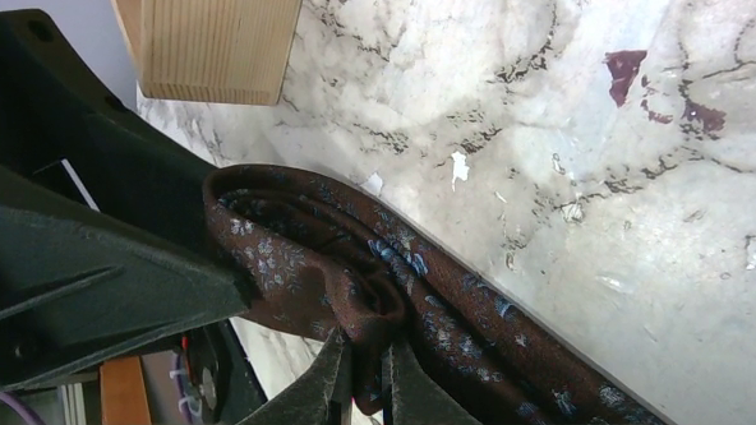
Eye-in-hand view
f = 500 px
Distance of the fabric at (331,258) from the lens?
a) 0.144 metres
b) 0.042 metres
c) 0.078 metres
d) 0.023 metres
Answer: a
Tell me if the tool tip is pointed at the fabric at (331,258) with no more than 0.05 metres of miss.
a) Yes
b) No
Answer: a
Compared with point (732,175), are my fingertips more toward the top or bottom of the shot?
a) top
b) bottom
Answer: b
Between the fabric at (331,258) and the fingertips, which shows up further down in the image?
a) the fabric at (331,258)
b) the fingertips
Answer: b
